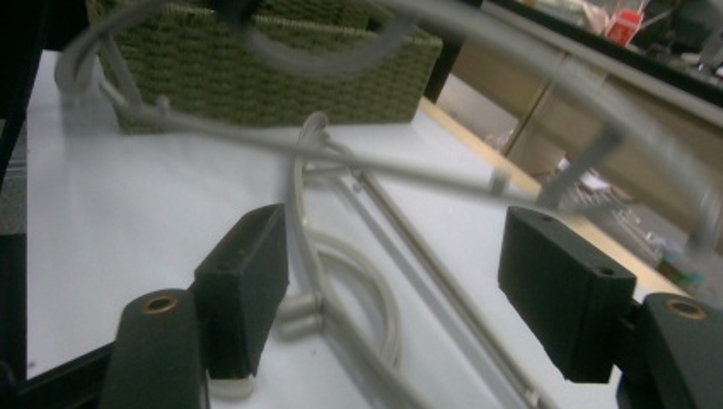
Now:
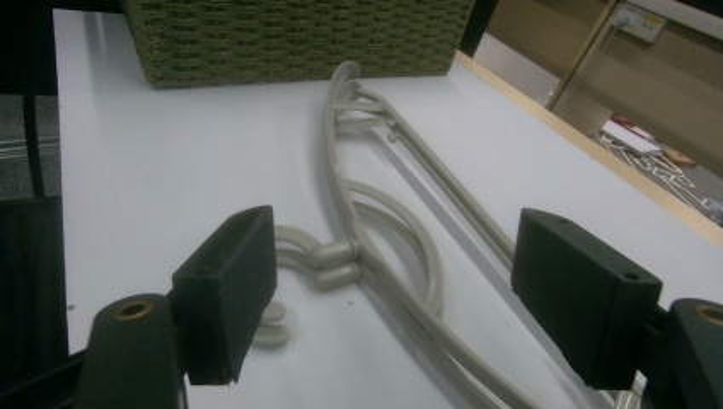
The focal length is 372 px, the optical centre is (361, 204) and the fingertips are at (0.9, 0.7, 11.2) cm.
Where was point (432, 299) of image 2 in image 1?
[390, 345]
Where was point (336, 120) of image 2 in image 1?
[305, 168]
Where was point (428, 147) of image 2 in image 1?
[391, 196]
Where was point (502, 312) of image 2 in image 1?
[453, 357]
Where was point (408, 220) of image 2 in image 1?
[368, 269]
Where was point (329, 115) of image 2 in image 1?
[298, 163]
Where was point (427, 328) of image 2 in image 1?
[383, 377]
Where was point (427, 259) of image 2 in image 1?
[385, 308]
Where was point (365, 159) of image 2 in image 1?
[332, 208]
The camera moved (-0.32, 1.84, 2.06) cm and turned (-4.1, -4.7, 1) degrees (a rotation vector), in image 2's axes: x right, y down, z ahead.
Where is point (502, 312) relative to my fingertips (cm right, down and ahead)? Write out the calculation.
Same point in image 1: (453, 357)
Lens distortion: small
Corrected for the turn = (453, 357) rotated by (4.1, 4.7, -1) degrees = (486, 328)
Shift in x = 486 − 502 = -16 px
Pixels from centre = 486 − 361 = 125 px
Depth = (focal length × move right − pixels from centre × move ahead) ÷ shift = (372 × (-0.32) − 125 × 2.06) ÷ (-16) = (-119.04 − 257.5) ÷ (-16) = -376.54 ÷ (-16) = 23.5 cm
Right of the camera = (x − centre x) × depth ÷ focal length = (502 − 361) × 23.5 ÷ 372 = 8.9 cm
Down from the camera = (y − centre y) × depth ÷ focal length = (312 − 204) × 23.5 ÷ 372 = 6.8 cm
Offset = (right, down, depth) − fingertips = (8.9, 6.8, 23.5) − (0.9, 0.7, 11.2) = (8.0, 6.1, 12.3) cm
Between the fingers? no
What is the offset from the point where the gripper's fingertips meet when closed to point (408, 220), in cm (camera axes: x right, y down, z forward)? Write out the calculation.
Same point in image 1: (368, 269)
Lens distortion: small
Corrected for the turn = (368, 269) rotated by (4.1, 4.7, -1) degrees = (399, 242)
Shift in y = 242 − 220 = 22 px
Pixels from centre = 242 − 204 = 38 px
Depth = (focal length × move down − pixels from centre × move ahead) ÷ shift = (372 × 1.84 − 38 × 2.06) ÷ 22 = (684.48 − 78.28) ÷ 22 = 606.2 ÷ 22 = 27.6 cm
Right of the camera = (x − centre x) × depth ÷ focal length = (408 − 361) × 27.6 ÷ 372 = 3.5 cm
Down from the camera = (y − centre y) × depth ÷ focal length = (220 − 204) × 27.6 ÷ 372 = 1.2 cm
Offset = (right, down, depth) − fingertips = (3.5, 1.2, 27.6) − (0.9, 0.7, 11.2) = (2.6, 0.5, 16.4) cm
Between the fingers? no
